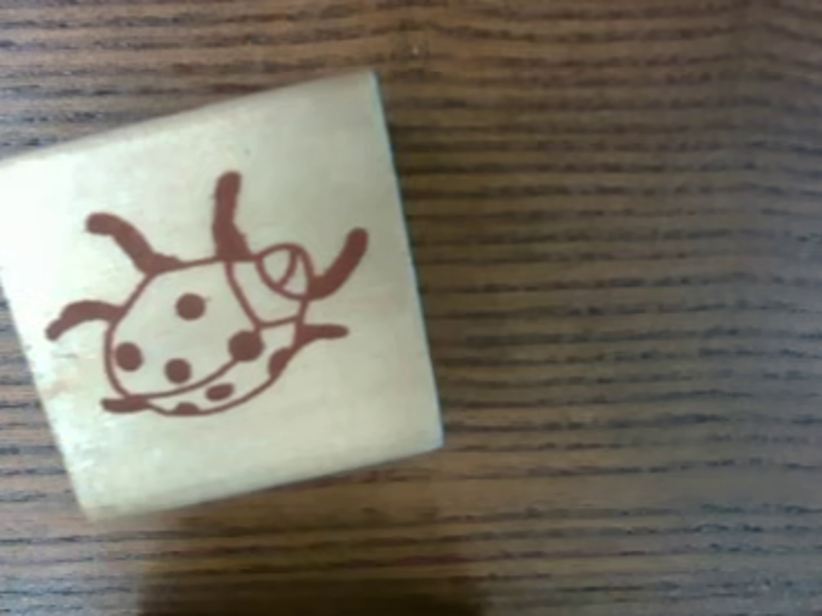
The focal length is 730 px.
The pale wooden cube located at (x=195, y=234) width?
Answer: 3.0 cm
For this image, determine the depth of the pale wooden cube located at (x=195, y=234).
Answer: 5.3 cm
